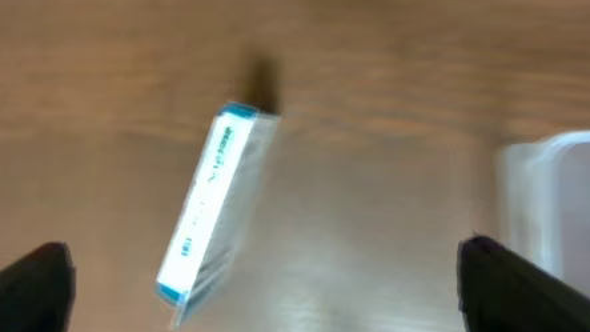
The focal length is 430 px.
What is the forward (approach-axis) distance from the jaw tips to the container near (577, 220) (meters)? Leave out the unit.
0.174

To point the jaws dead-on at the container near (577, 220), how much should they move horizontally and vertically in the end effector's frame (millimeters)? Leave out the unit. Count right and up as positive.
[218, -139]

